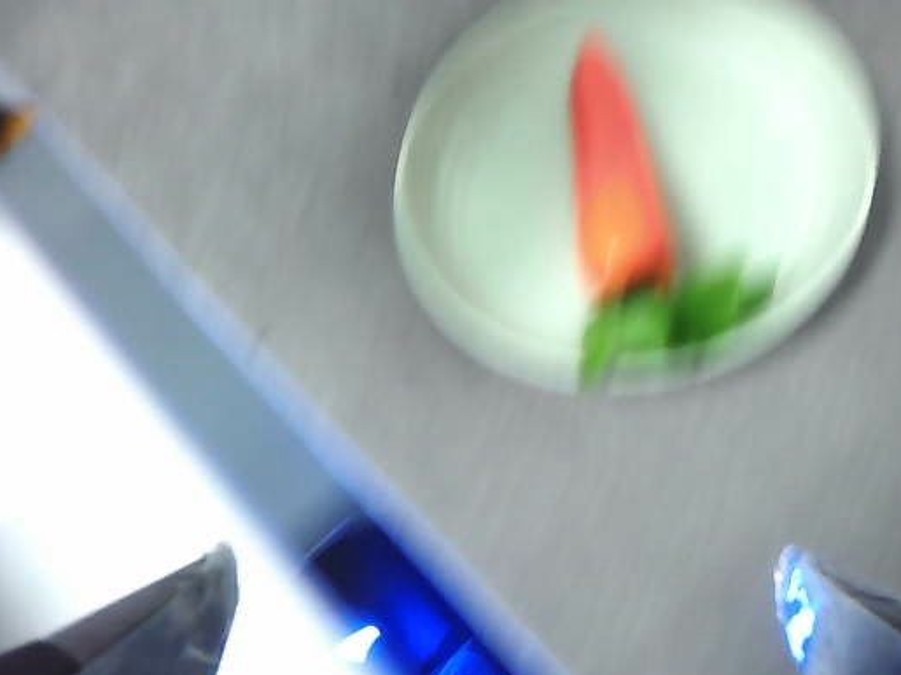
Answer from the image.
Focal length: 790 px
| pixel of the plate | [782, 123] |
